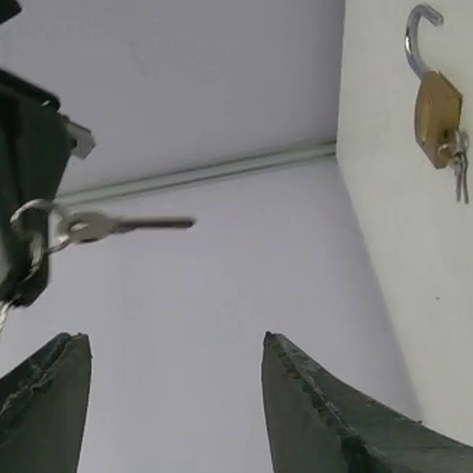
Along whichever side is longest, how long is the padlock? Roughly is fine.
0.07 m
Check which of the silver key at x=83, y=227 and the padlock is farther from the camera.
the padlock
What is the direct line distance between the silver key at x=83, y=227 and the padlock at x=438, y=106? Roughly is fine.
0.41 m
